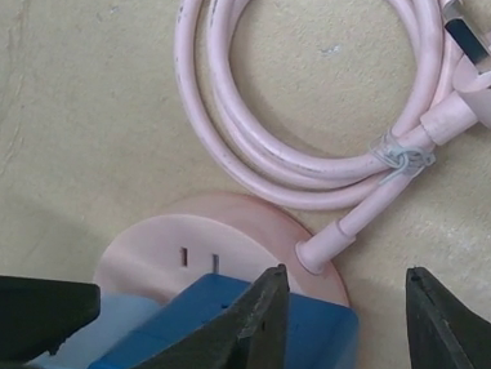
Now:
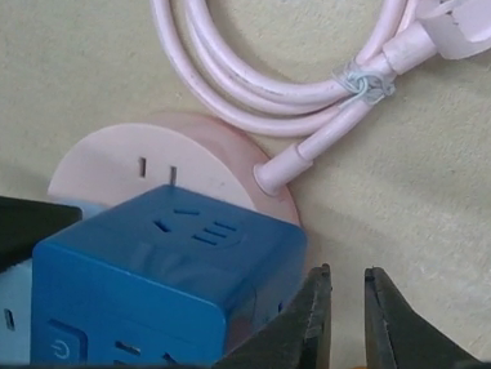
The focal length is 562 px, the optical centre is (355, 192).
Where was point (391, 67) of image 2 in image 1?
[431, 140]
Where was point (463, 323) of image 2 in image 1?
out of view
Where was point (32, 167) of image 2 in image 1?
[57, 204]
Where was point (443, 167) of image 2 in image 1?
[483, 233]
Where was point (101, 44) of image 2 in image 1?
[132, 87]
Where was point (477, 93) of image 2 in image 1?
out of view
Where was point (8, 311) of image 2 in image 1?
out of view
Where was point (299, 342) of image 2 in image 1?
on the gripper
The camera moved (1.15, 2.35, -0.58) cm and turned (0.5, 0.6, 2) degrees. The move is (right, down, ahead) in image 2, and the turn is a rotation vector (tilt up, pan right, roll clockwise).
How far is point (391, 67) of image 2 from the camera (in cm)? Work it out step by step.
Same point in image 1: (431, 140)
Lens distortion: small
Corrected for the turn = (431, 140) rotated by (-0.5, -0.6, -2) degrees = (423, 142)
Shift in y = 142 − 67 = 75 px
Pixels from centre = 142 − 192 = -50 px
Depth = (focal length × move down − pixels from centre × move ahead) ÷ shift = (562 × 2.35 − (-50) × (-0.58)) ÷ 75 = (1320.7 − 29) ÷ 75 = 1291.7 ÷ 75 = 17.2 cm
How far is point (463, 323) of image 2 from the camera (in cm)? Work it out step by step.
Same point in image 1: out of view, so can't triangulate
Depth by eye ≈ 21.5 cm
